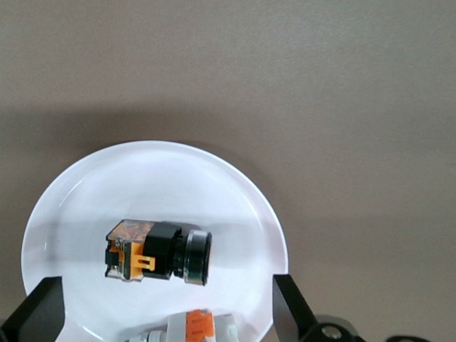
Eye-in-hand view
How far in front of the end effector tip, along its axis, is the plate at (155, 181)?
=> 8.7 cm
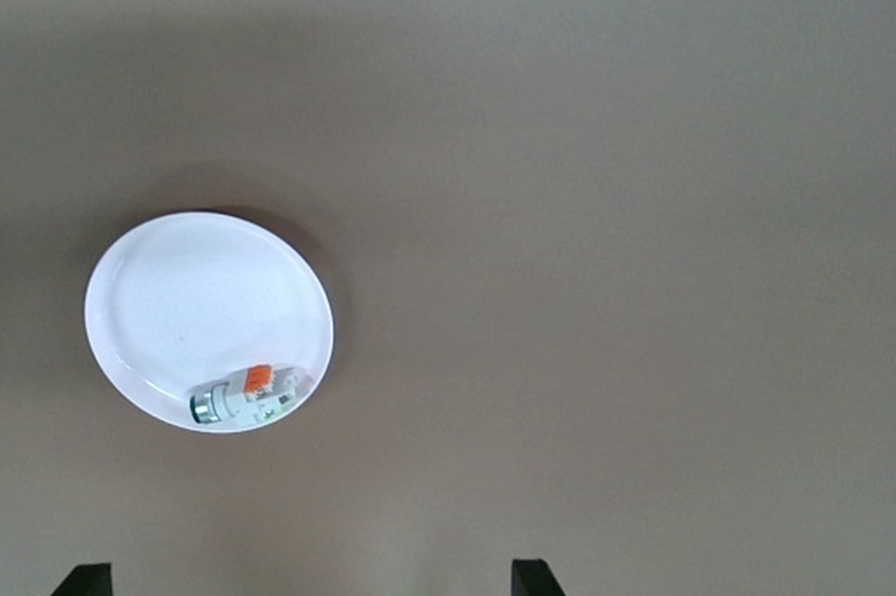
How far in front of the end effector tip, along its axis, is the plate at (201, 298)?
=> 35.1 cm
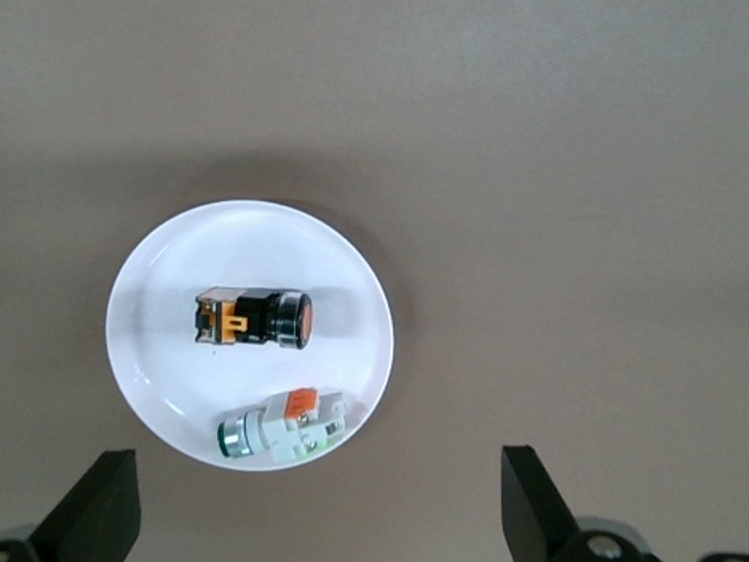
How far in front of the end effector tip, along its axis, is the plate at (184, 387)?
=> 24.8 cm
